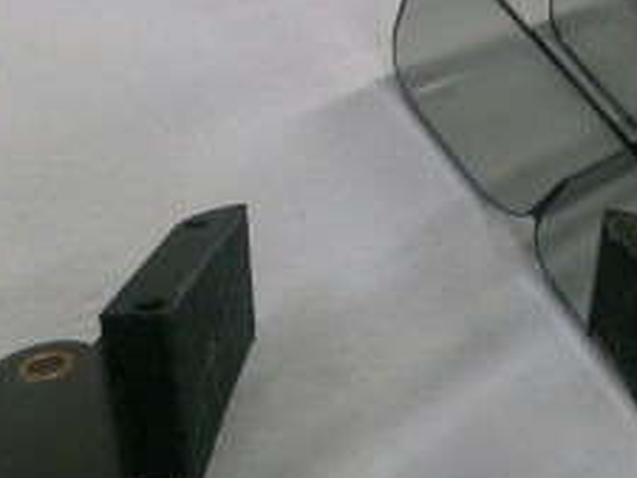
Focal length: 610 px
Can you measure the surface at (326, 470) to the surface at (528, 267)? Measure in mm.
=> 68 mm
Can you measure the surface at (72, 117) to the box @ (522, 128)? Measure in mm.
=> 99 mm
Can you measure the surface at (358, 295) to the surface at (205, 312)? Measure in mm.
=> 56 mm
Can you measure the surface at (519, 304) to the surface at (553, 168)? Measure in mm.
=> 33 mm
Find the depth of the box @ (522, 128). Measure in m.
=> 0.129 m
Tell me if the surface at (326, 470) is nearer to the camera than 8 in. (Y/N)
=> Y
